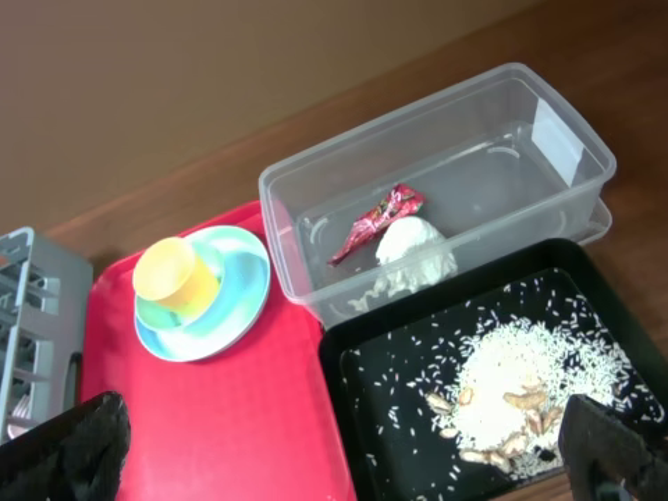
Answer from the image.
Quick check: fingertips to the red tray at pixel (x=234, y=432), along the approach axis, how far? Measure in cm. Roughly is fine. 27 cm
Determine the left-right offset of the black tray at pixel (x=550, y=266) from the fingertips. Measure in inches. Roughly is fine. 8 in right
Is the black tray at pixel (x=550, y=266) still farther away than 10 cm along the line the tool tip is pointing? yes
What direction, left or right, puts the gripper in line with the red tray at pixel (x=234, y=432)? left
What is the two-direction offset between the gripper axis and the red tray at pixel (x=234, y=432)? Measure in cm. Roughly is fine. 11 cm left; 29 cm down
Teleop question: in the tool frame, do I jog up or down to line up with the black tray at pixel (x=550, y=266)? down
